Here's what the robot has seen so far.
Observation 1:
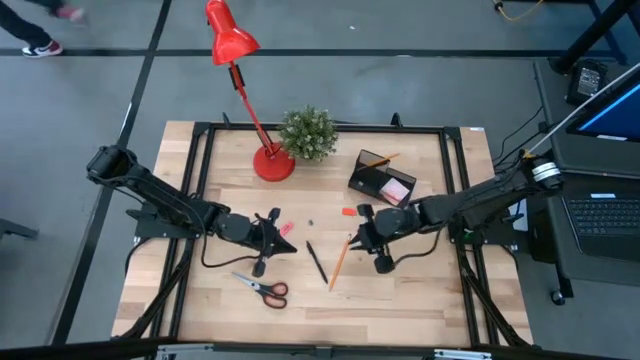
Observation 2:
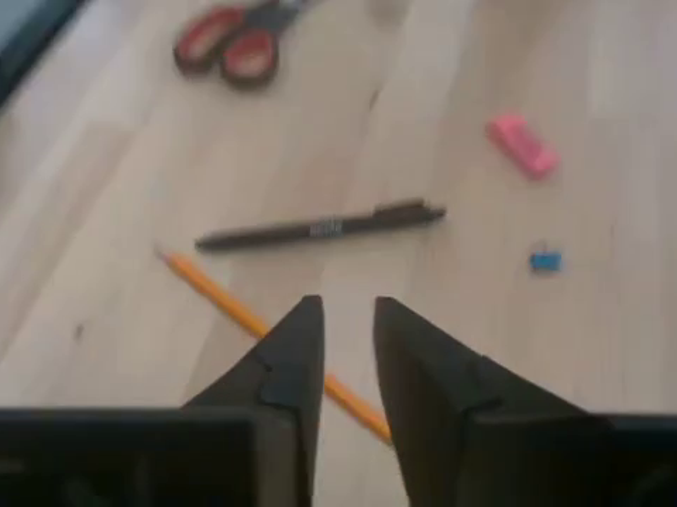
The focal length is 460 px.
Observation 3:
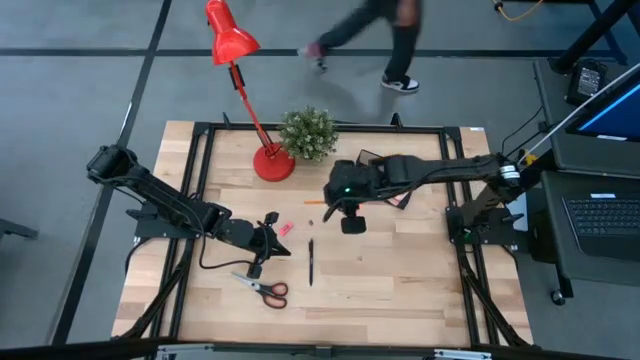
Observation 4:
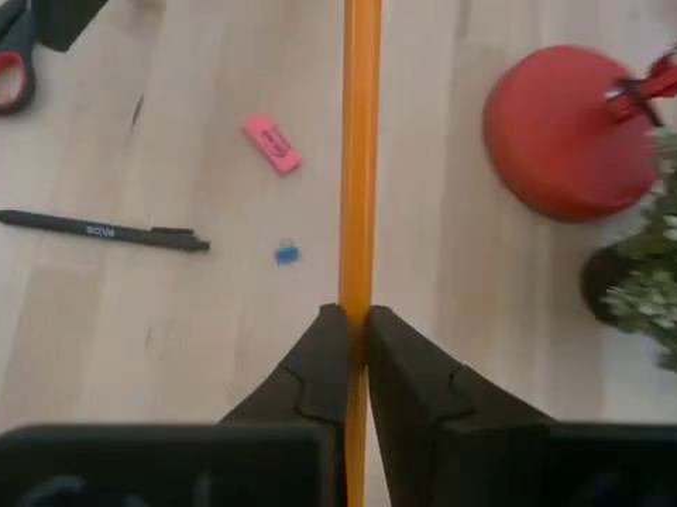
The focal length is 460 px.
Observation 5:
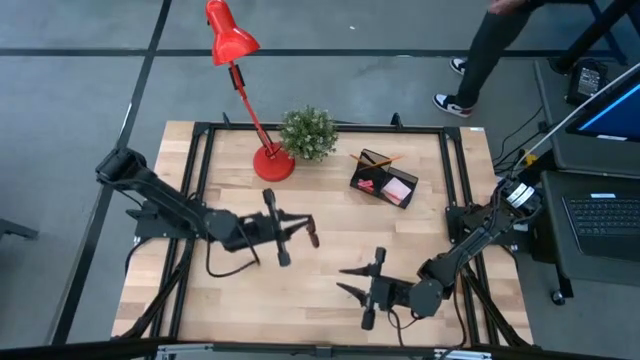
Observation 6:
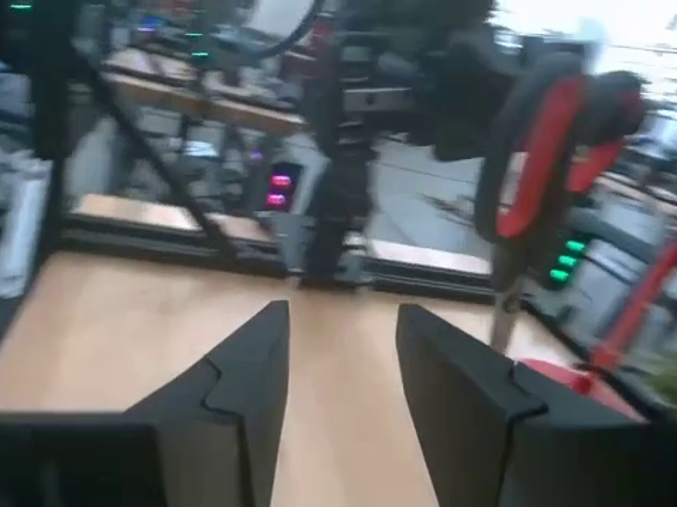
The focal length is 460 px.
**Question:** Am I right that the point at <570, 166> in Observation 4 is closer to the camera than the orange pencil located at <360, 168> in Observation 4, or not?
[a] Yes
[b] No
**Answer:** [b]

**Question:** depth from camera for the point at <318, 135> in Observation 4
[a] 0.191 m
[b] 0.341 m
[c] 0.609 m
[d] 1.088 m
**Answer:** [b]

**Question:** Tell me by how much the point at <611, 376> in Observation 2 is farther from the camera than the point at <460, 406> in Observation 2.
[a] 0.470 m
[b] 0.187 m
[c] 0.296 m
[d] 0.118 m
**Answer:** [b]

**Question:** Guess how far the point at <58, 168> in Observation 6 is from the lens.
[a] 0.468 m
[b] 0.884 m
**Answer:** [a]

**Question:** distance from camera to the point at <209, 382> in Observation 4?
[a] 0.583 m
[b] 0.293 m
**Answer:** [b]

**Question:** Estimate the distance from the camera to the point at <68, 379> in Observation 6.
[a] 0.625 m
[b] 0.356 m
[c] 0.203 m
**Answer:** [b]

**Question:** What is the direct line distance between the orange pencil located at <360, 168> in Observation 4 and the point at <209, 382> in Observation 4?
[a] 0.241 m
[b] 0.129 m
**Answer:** [a]

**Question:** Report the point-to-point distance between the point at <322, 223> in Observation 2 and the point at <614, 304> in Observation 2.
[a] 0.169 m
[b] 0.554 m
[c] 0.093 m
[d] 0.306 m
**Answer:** [a]

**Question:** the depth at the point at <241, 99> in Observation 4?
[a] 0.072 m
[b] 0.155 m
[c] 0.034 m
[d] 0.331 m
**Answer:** [d]

